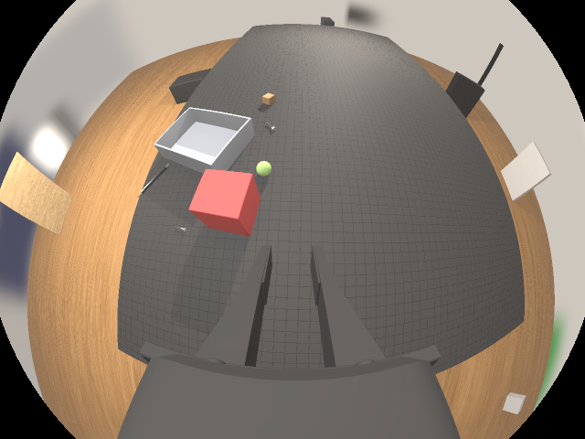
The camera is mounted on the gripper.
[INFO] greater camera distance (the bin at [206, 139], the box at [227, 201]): bin
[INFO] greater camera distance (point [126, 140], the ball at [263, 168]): point [126, 140]
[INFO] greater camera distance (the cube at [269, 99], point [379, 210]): cube at [269, 99]
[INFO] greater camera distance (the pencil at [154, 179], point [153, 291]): pencil at [154, 179]
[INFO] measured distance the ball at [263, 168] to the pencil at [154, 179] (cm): 28
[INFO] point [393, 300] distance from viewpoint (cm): 28
